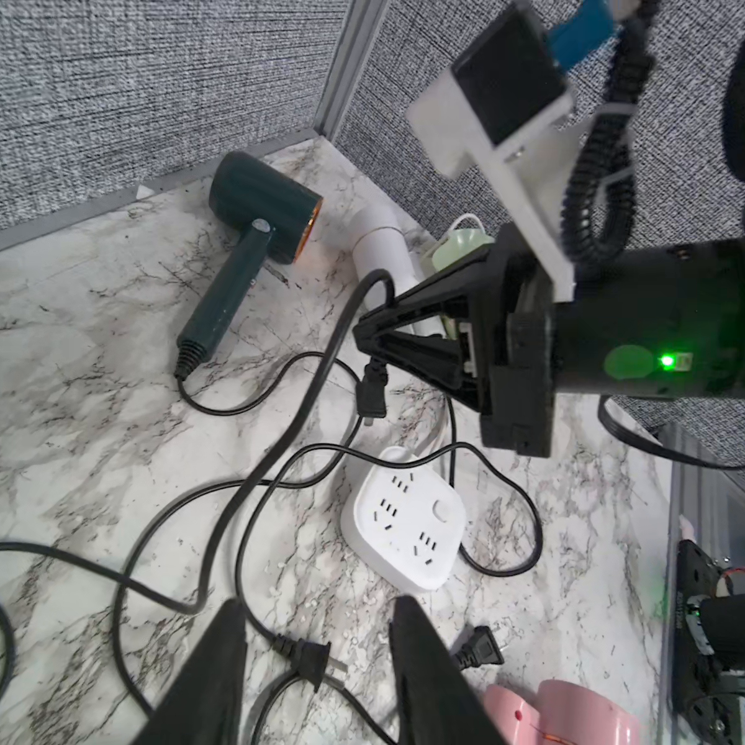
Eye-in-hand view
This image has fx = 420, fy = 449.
Taken left-right from the claw, the white power strip near 405,510 is located 8 cm right.
Along the gripper's pointing direction, the black plug near 480,653 lies ahead of the fingertips by 14 cm.
In the eye-in-hand camera, the up/down gap between the gripper's aim and the dark green copper-ringed blow dryer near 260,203 is 5 cm up.
To line the gripper up with the dark green copper-ringed blow dryer, it needs to move 5 cm left.
The end effector points straight at the black plug near 480,653 after shifting 13 cm right and 24 cm down.
From the viewpoint of this photo, the white power strip near 405,510 is 35 cm away.
Counting only the direction the gripper points, the dark green copper-ringed blow dryer is ahead of the jaw tips by 40 cm.
